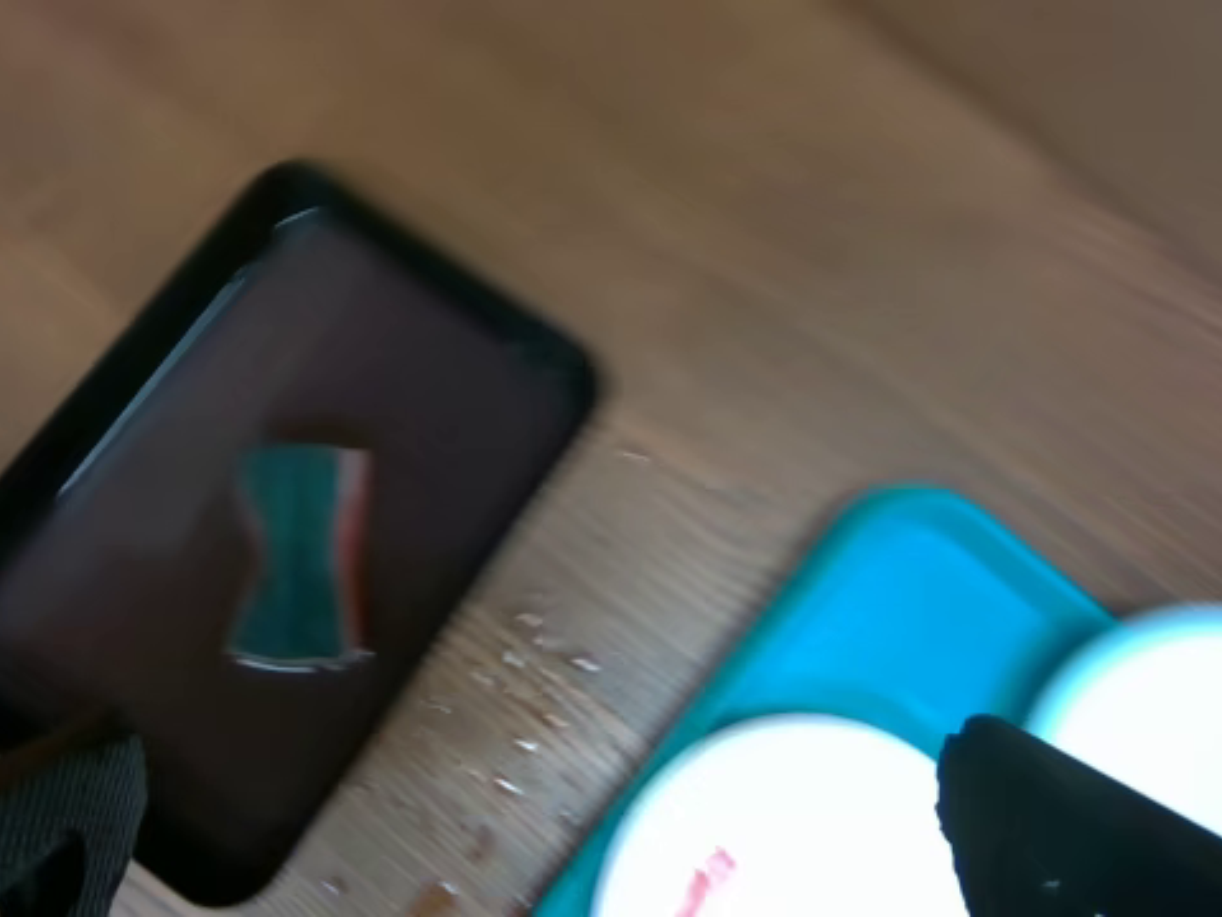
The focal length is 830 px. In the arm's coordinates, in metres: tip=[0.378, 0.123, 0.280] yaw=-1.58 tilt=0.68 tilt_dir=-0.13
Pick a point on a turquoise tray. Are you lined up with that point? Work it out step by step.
Turquoise tray: at (925, 622)
Going straight down, the gripper lands at: (482, 674)
Gap right in the picture ≈ 0.209 m
Gap up in the picture ≈ 0.024 m
Picture right, in the arm's axes = (cos(yaw), sin(yaw)) = (cos(-1.58), sin(-1.58)) = (-0.009, -1.000)
Picture up, in the arm's axes = (-sin(yaw), cos(yaw)) = (1.000, -0.009)
Move = gap right × picture right + gap up × picture up = 0.209 × (-0.009, -1.000) + 0.024 × (1.000, -0.009) = (0.022, -0.209) m
New position = tip + move = (0.378, 0.123) + (0.022, -0.209) = (0.400, -0.086) m
Distance to move = √(0.022² + (-0.209)²) = 0.210 m
Lined up (within 0.02 m)? 0.210 ≥ 0.02, so no
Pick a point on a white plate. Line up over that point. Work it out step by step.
White plate: at (782, 824)
Going straight down, the gripper lands at: (482, 674)
Gap right in the picture ≈ 0.134 m
Gap up in the picture ≈ -0.064 m
Picture right, in the arm's axes = (cos(yaw), sin(yaw)) = (cos(-1.58), sin(-1.58)) = (-0.009, -1.000)
Picture up, in the arm's axes = (-sin(yaw), cos(yaw)) = (1.000, -0.009)
Move = gap right × picture right + gap up × picture up = 0.134 × (-0.009, -1.000) + (-0.064) × (1.000, -0.009) = (-0.065, -0.133) m
New position = tip + move = (0.378, 0.123) + (-0.065, -0.133) = (0.313, -0.010) m
Distance to move = √((-0.065)² + (-0.133)²) = 0.148 m
Lined up to begin with (within 0.02 m)? 0.148 ≥ 0.02, so no
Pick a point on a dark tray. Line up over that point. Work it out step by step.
Dark tray: at (319, 334)
Going straight down, the gripper lands at: (482, 674)
Gap right in the picture ≈ -0.081 m
Gap up in the picture ≈ 0.156 m
Picture right, in the arm's axes = (cos(yaw), sin(yaw)) = (cos(-1.58), sin(-1.58)) = (-0.009, -1.000)
Picture up, in the arm's axes = (-sin(yaw), cos(yaw)) = (1.000, -0.009)
Move = gap right × picture right + gap up × picture up = -0.081 × (-0.009, -1.000) + 0.156 × (1.000, -0.009) = (0.157, 0.080) m
New position = tip + move = (0.378, 0.123) + (0.157, 0.080) = (0.535, 0.203) m
Distance to move = √(0.157² + 0.080²) = 0.176 m
Lined up to begin with (within 0.02 m)? 0.176 ≥ 0.02, so no
